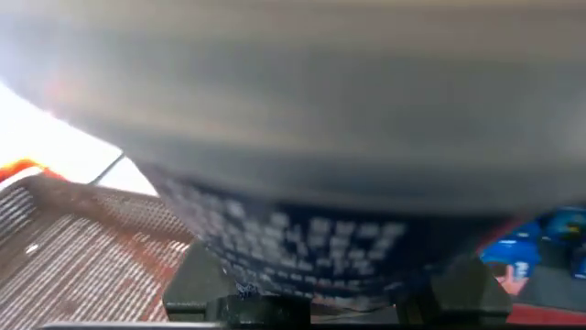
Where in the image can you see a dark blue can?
[311, 238]

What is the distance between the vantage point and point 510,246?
55.2 cm
